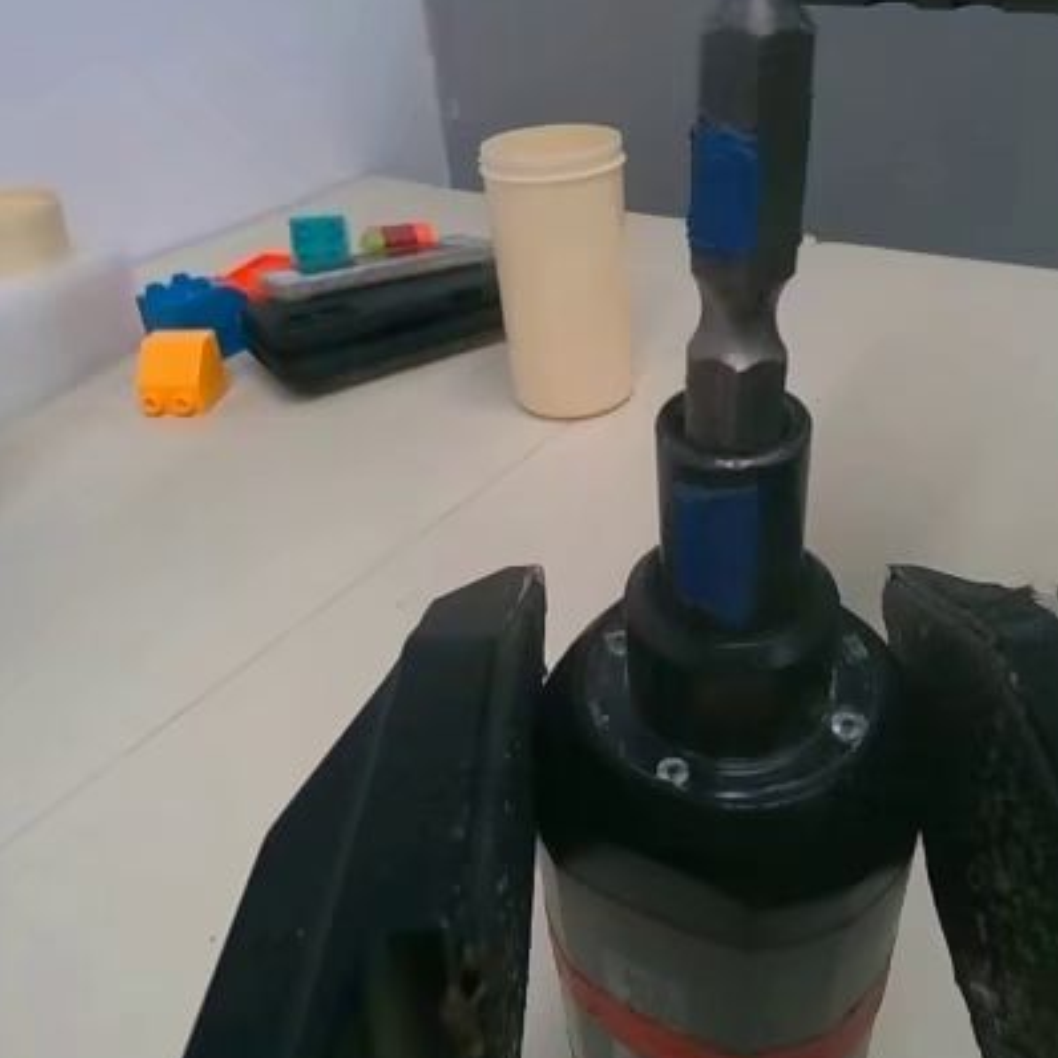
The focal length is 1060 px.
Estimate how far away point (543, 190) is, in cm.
41.8
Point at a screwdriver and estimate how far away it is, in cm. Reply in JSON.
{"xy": [724, 782], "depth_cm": 7.5}
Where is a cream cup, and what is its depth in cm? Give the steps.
Location: (556, 267)
Opposite edges: (499, 275), (629, 267)
Apparent size = sqrt((629 - 499)^2 + (275 - 267)^2) = 130 px
Actual size ≈ 5.5 cm
Depth = focal length * actual size / apparent size = 1060 * 5.5 / 130 = 44.8 cm
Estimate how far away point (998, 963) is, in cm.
7.2
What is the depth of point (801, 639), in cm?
7.4
